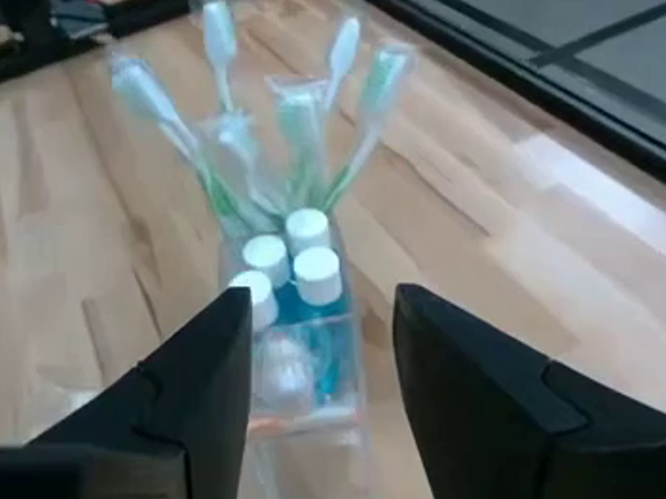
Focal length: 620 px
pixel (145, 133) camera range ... 57.9 centimeters
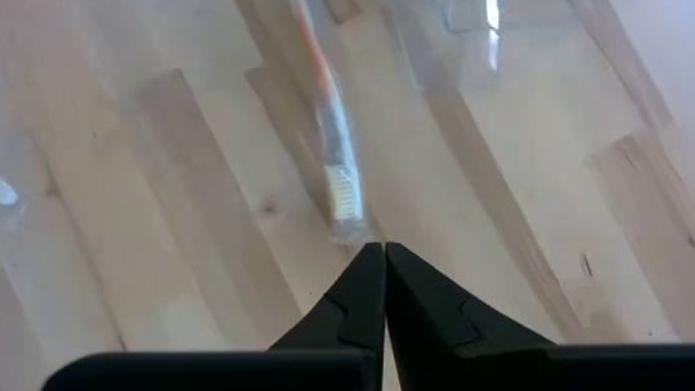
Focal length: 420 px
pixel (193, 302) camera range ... 22.5 centimeters
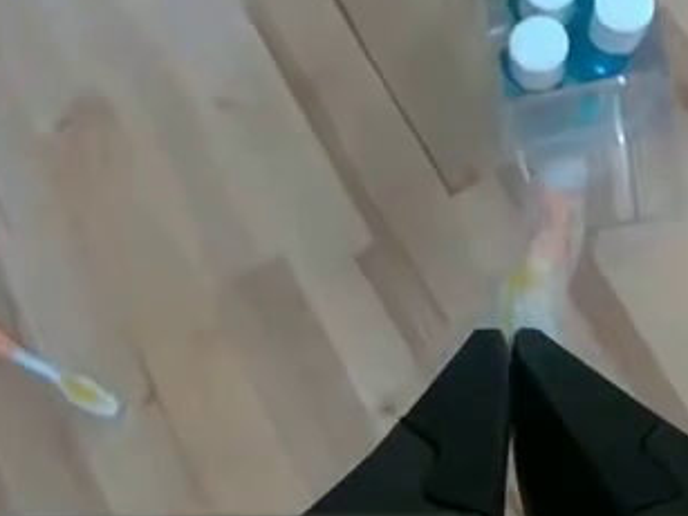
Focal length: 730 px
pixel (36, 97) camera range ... 42.2 centimeters
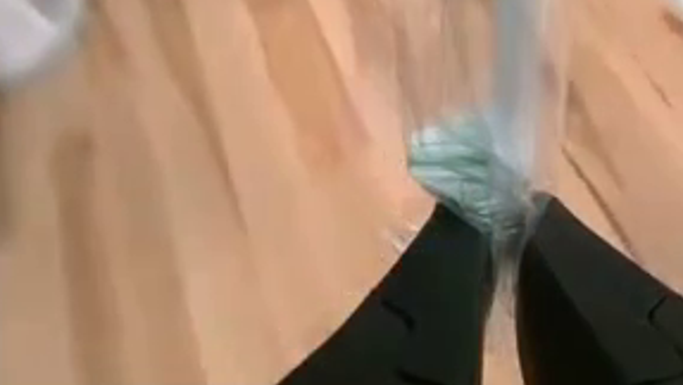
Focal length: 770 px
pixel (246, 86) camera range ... 50.4 centimeters
